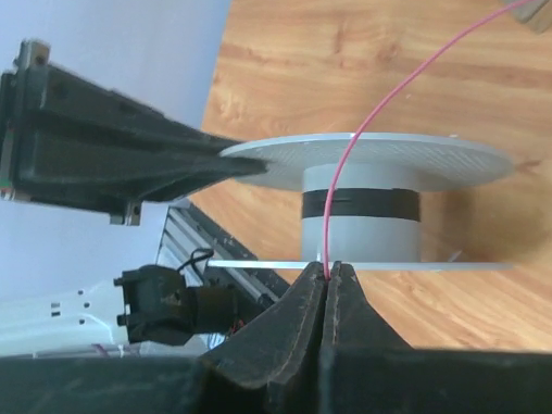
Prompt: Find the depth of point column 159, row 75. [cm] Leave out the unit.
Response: 79.9

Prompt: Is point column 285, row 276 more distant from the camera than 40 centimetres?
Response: yes

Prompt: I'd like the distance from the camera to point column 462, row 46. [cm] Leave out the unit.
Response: 38.0

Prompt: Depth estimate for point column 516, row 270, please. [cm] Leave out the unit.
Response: 31.7

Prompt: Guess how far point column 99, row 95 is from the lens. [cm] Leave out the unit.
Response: 25.6

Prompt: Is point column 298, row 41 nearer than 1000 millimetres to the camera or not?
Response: yes

